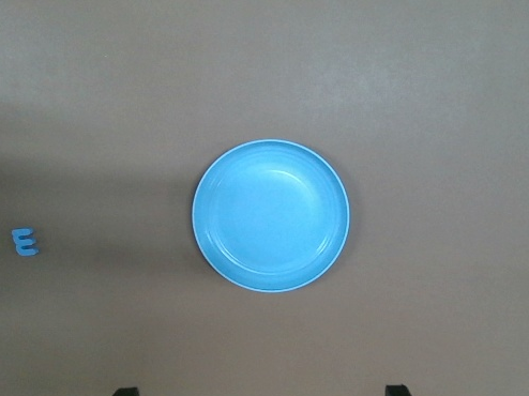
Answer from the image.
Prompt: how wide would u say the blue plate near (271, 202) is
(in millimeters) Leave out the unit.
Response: 195

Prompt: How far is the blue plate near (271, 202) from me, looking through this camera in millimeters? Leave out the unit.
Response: 534

